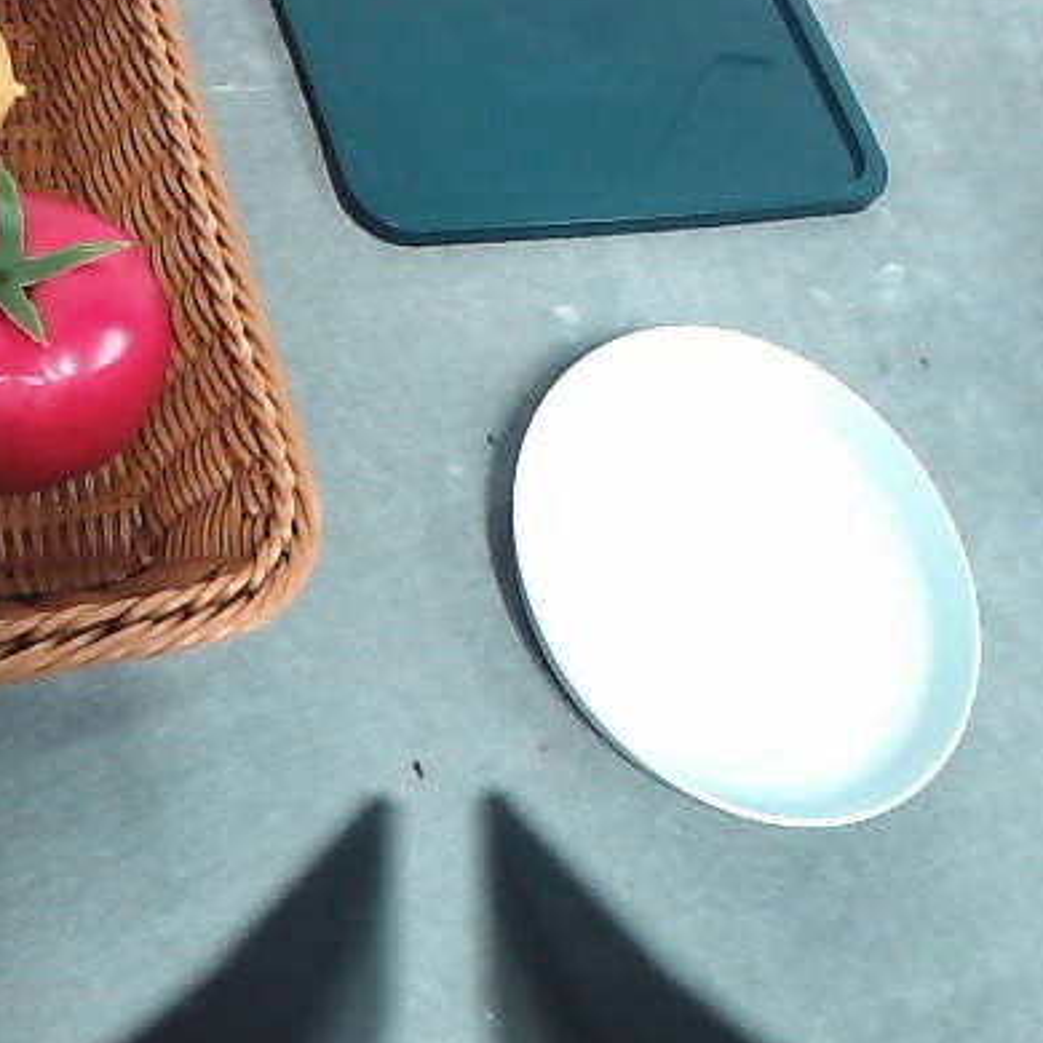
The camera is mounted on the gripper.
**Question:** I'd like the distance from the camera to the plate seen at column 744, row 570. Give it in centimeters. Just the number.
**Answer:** 44.2

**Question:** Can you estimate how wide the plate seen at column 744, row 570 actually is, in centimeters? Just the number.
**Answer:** 19.1

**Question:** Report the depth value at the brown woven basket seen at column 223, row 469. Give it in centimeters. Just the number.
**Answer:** 33.6

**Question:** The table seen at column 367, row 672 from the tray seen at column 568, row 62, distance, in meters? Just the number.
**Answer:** 0.293

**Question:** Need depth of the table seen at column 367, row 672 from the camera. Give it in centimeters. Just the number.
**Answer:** 37.7

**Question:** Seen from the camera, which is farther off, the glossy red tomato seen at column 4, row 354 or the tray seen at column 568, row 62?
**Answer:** tray

